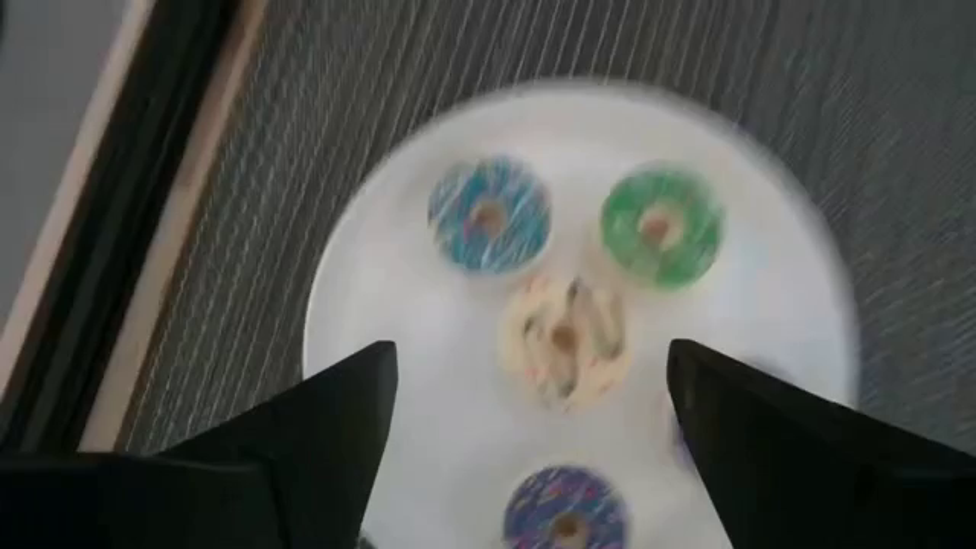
<question>Give the horizontal offset in the image from the fingertips to the white plate seen at (398, 305).</question>
<answer>Probably 4.5cm to the left.</answer>
<question>Is the white plate seen at (398, 305) still farther away than 9.8cm along the line the tool tip is pointing?</question>
<answer>Nope.</answer>
